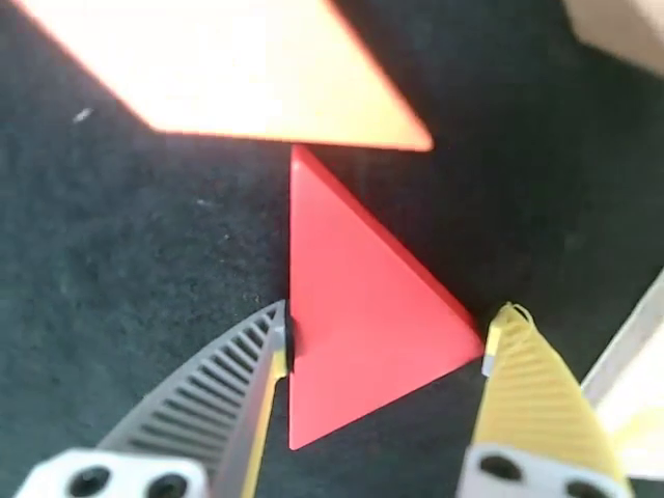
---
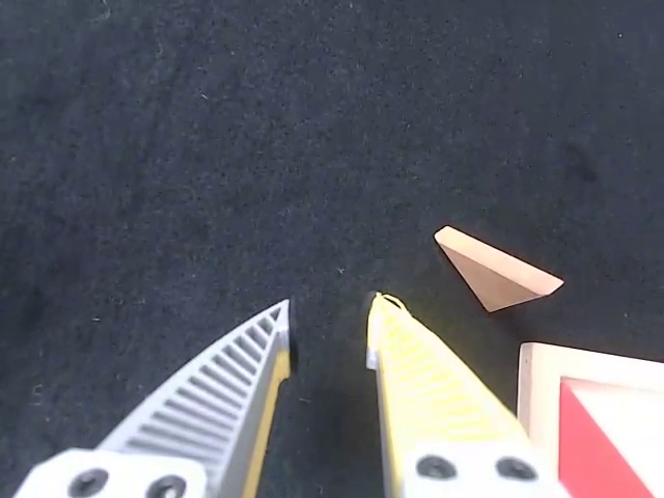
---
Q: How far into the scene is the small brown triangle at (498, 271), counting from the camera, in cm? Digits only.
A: 15.2
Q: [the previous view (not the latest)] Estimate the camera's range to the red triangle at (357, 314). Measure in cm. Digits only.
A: 10.4
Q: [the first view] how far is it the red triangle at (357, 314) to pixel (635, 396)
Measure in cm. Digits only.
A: 7.5
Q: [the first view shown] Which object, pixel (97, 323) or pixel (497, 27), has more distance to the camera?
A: pixel (97, 323)
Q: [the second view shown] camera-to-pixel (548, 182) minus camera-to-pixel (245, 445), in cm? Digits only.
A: 10.4
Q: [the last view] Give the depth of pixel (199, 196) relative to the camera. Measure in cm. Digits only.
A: 17.1
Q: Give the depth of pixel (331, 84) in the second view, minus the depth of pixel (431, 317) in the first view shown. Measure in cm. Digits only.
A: 8.7
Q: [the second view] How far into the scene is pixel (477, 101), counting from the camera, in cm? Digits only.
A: 19.6
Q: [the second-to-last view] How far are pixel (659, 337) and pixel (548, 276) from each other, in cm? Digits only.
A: 3.0
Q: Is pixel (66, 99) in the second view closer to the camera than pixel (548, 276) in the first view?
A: no
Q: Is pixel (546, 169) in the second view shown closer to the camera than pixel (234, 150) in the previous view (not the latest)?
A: no
